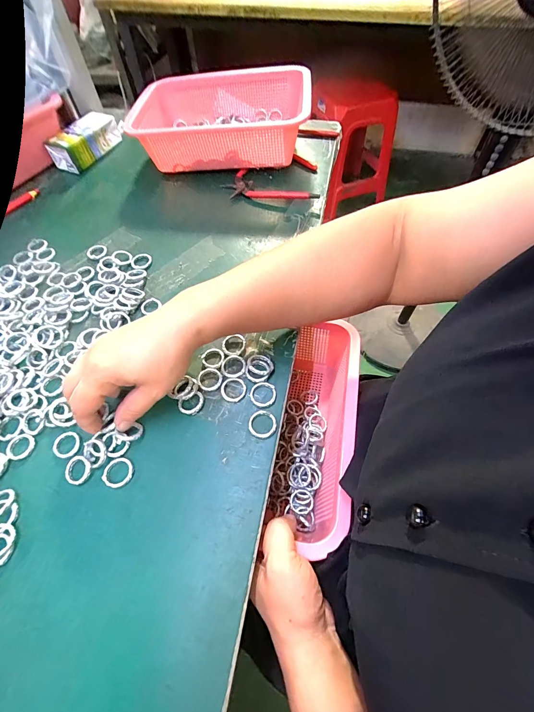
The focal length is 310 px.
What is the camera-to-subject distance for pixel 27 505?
25.3 cm

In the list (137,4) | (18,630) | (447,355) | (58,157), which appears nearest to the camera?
(447,355)

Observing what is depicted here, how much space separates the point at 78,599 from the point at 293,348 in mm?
263

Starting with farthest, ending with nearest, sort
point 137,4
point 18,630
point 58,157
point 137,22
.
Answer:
point 137,22, point 137,4, point 58,157, point 18,630

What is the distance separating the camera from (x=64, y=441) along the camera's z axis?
277 mm

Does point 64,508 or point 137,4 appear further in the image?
point 137,4

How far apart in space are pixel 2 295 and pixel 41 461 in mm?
221

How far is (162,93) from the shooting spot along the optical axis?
1.627ft

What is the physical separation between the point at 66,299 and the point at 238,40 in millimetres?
1192

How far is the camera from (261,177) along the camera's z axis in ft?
1.57

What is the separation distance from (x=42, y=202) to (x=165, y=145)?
210mm

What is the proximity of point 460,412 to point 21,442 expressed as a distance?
0.35m

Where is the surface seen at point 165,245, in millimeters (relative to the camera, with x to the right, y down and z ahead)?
(-136, -147, 412)

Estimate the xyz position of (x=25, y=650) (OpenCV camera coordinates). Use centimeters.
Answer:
(-16.1, 19.7, 20.6)

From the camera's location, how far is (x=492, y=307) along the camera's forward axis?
0.590 ft

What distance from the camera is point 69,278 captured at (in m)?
0.38

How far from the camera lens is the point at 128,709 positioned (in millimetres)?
191

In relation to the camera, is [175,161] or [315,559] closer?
[315,559]

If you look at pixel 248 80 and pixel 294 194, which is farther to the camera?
pixel 248 80

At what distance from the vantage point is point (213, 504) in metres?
0.25

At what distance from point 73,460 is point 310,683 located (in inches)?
9.37

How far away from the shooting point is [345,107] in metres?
1.19

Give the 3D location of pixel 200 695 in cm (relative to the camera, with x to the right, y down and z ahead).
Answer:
(-4.1, 21.1, 19.2)
